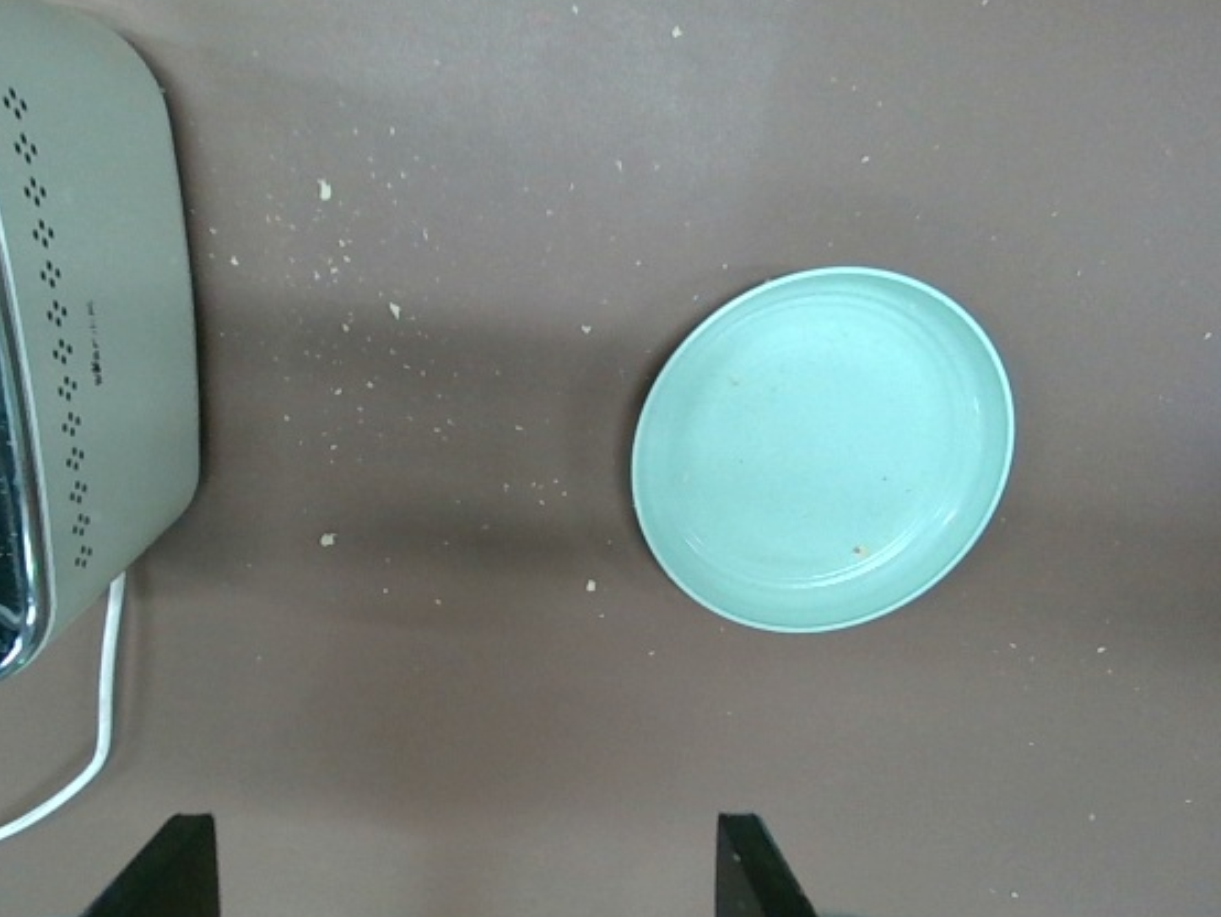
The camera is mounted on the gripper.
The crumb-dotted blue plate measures 0.202 meters across.
